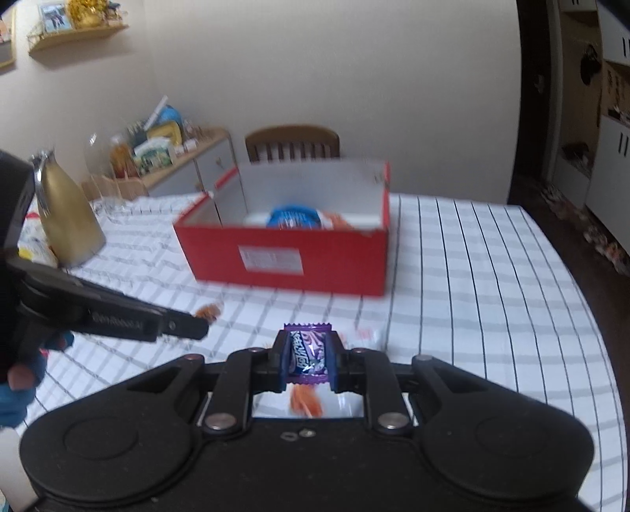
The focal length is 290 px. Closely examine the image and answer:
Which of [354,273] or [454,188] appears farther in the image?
[454,188]

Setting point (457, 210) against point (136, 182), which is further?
point (136, 182)

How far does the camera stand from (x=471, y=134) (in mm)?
976

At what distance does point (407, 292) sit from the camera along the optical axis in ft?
1.190

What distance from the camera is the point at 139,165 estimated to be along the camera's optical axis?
887mm

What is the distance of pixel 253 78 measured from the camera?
1028mm

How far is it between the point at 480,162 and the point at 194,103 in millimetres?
1305

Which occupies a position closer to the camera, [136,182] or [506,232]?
[506,232]

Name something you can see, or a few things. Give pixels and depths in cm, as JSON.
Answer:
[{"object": "gold jug", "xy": [65, 220], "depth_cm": 47.5}, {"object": "purple wrapped candy", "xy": [307, 354], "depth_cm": 12.7}]

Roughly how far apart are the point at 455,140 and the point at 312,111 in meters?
0.603

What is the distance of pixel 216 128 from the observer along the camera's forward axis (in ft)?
3.920

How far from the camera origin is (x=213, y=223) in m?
0.454

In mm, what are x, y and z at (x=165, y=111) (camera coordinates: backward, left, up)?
(-1078, 651, 710)

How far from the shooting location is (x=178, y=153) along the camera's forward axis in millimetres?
1028

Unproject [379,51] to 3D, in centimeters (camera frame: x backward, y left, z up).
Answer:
(-86.3, -26.6, 81.7)

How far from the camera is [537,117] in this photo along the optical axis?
1855 mm

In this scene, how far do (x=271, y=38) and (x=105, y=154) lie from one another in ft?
2.528

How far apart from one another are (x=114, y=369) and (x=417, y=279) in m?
0.425
